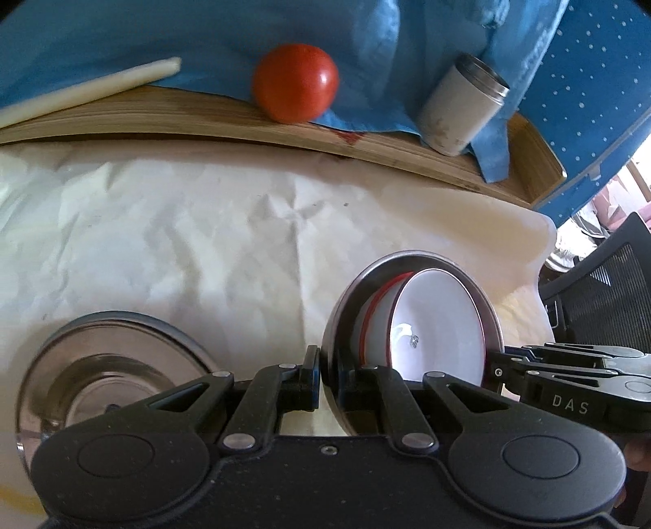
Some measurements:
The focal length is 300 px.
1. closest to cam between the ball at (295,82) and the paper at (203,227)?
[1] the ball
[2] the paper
1
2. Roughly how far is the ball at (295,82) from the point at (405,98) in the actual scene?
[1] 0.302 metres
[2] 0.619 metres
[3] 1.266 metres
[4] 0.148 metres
4
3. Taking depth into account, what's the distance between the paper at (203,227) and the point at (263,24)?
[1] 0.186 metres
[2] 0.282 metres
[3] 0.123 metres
1
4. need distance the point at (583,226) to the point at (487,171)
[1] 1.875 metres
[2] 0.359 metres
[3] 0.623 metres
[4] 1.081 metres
1
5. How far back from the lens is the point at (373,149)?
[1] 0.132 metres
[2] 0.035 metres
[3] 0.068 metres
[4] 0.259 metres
4
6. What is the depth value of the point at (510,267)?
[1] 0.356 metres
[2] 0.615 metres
1
